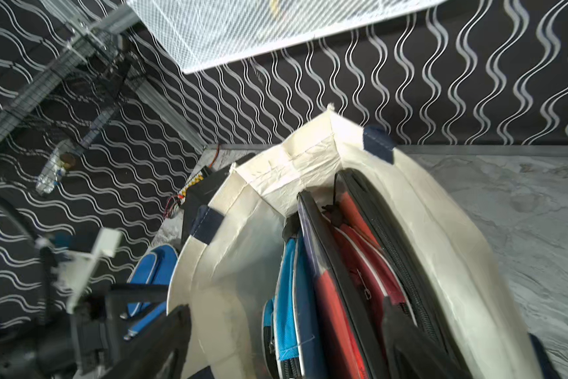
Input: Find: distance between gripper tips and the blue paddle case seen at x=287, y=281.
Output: The gap is 0.169 metres.
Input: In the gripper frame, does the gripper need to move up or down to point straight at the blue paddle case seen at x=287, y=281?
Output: Move down.
